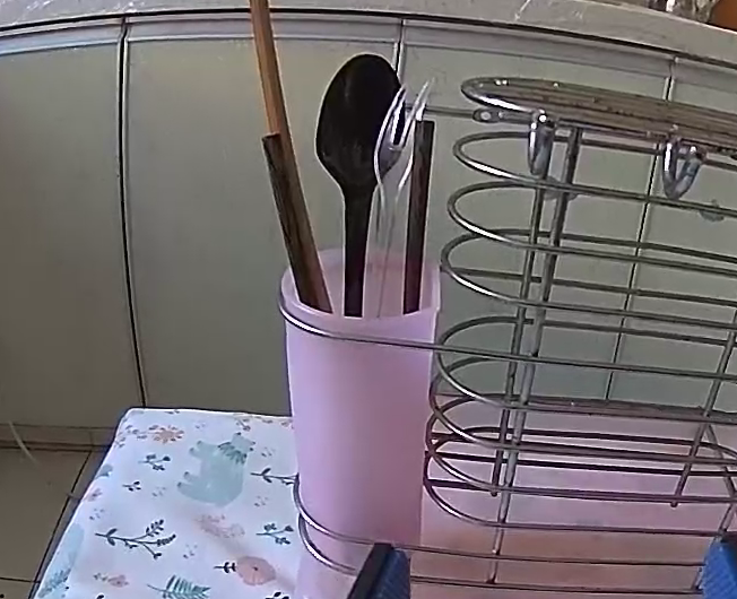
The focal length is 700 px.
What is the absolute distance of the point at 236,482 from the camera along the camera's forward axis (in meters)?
0.394

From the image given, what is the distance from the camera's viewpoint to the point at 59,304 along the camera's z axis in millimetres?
1061

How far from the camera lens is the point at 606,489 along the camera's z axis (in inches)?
13.42

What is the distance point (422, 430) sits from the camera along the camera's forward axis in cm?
26.8

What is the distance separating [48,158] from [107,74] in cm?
15.8

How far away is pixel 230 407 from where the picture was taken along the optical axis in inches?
45.04

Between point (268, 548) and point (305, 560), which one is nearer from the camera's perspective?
point (305, 560)

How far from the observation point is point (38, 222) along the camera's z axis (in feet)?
3.299

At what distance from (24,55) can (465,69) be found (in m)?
0.655

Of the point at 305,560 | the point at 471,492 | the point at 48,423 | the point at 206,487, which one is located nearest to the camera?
the point at 305,560

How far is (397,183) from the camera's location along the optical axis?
27.3cm

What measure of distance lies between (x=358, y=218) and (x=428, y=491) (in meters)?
0.130

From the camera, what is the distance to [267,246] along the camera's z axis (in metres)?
1.030

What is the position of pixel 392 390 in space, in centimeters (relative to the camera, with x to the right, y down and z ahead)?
(0.9, 3.3, 25.1)

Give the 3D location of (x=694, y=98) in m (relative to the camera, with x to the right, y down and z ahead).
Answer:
(0.468, -0.313, 0.929)

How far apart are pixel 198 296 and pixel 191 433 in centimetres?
64.8

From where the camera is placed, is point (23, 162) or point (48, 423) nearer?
point (23, 162)

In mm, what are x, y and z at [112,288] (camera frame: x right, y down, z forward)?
(-409, -25, 1051)

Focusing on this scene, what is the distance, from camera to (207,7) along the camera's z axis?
34.73 inches

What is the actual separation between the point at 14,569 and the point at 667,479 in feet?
3.196

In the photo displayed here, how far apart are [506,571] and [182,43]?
2.783 ft

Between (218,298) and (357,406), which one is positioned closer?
(357,406)

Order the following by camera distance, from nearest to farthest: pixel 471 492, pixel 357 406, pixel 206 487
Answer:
pixel 357 406, pixel 471 492, pixel 206 487
